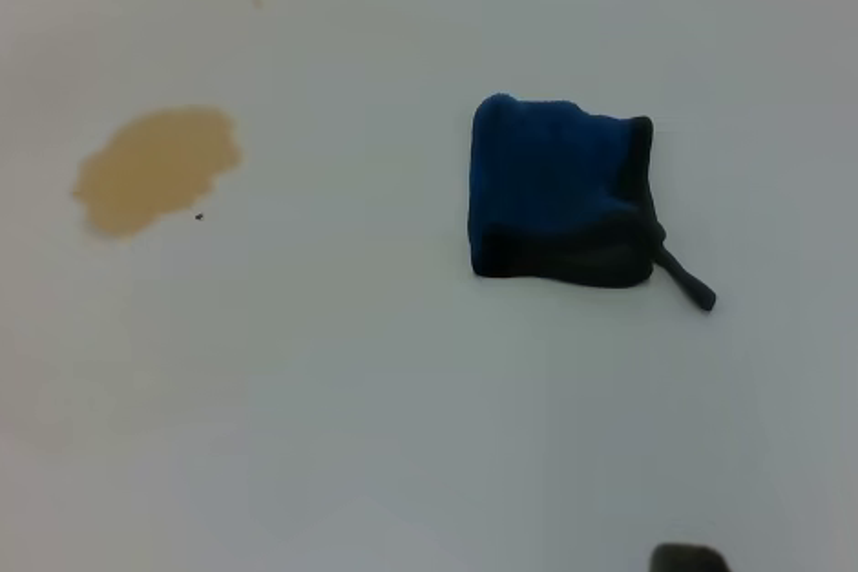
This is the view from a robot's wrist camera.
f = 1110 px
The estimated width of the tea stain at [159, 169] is 0.090 m.
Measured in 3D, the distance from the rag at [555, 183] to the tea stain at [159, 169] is 0.219 m.
